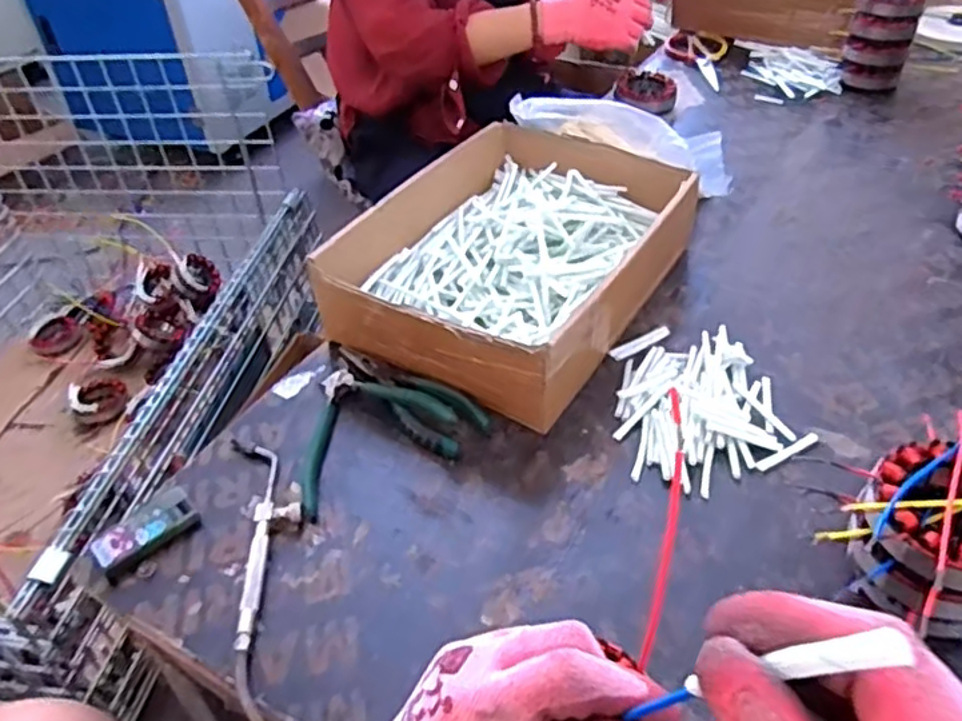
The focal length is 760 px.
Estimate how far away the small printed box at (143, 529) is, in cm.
53.3
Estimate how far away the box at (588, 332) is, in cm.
72.9
